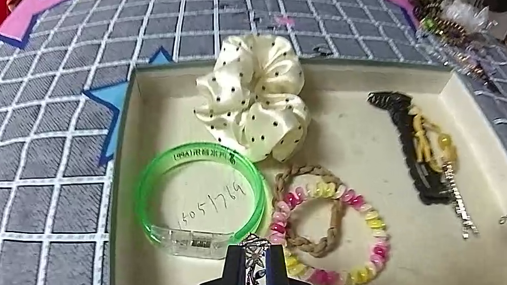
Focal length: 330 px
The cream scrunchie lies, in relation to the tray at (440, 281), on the left side of it in the image.
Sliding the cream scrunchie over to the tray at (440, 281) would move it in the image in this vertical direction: down.
